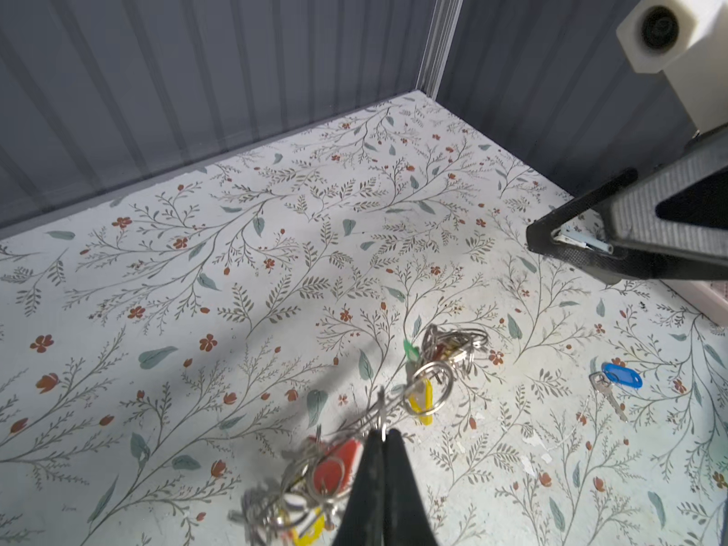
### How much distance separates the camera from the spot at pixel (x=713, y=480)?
0.300 m

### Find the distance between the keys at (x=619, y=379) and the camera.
0.349 m

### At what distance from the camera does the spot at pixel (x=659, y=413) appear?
0.333 m

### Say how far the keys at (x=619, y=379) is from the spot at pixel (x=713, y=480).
0.116 m

